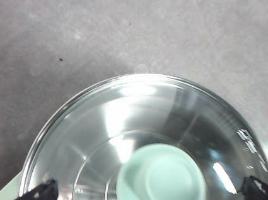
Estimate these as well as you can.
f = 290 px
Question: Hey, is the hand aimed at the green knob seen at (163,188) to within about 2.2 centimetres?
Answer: yes

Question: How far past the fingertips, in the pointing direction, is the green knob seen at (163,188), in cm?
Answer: ~1.0 centimetres

